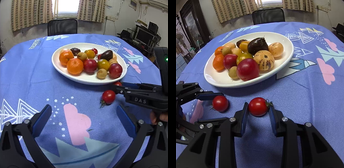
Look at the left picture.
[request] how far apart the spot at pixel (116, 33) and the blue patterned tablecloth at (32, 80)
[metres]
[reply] roughly 1.658 m
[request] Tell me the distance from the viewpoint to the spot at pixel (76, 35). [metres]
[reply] The spot at pixel (76, 35) sits about 0.492 m away.
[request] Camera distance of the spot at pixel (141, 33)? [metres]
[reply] 1.077 m from the camera.
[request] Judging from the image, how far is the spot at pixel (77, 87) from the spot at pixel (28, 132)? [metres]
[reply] Close to 0.153 m.
